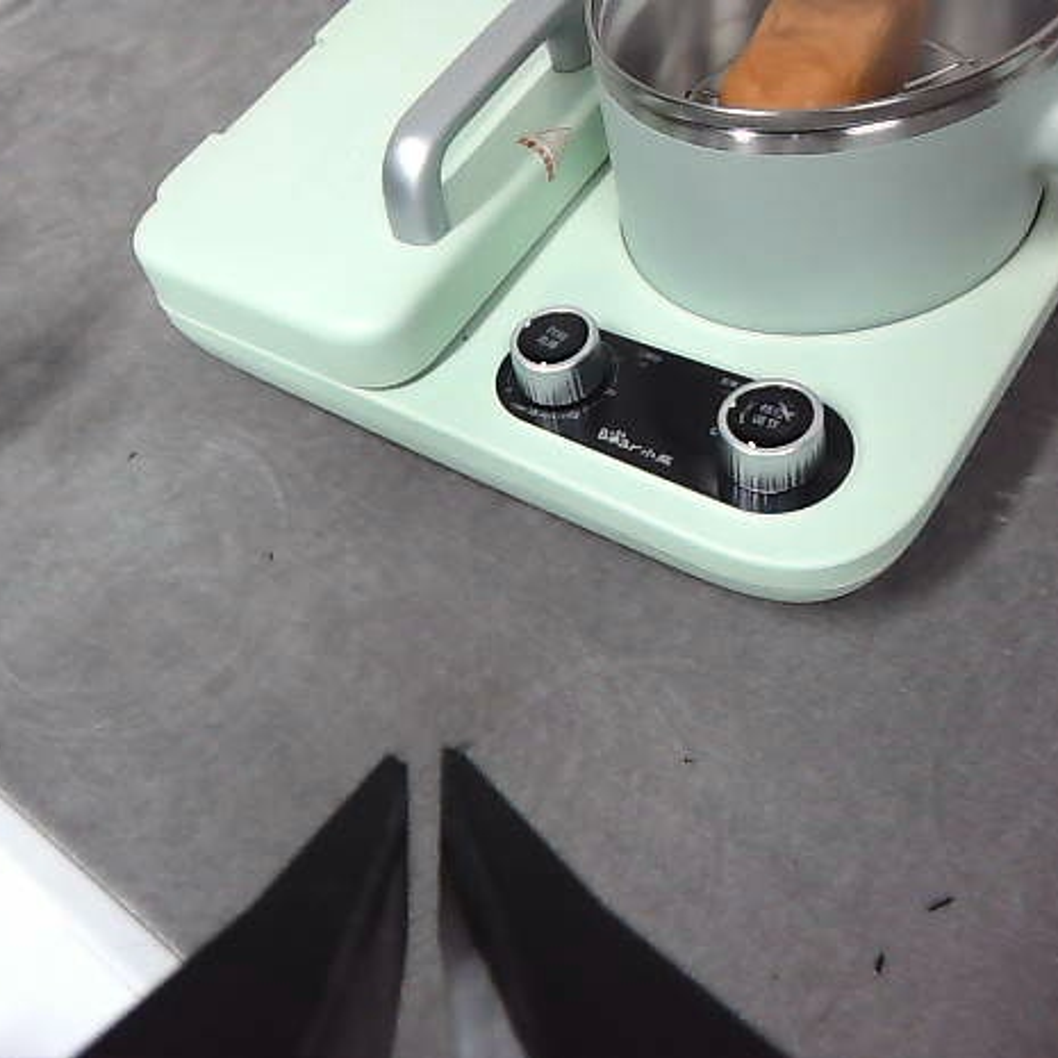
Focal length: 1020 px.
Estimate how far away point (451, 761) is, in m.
0.130
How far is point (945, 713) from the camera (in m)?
0.340
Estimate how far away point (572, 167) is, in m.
0.428
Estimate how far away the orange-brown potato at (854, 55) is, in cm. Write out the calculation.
Real span ~ 6.0 cm
Edges: (742, 55), (918, 55)
Span in the image = 918 - 742 = 176 px
Distance = focal length * real span / span in the image = 1020 * 6.0 / 176 = 34.8 cm
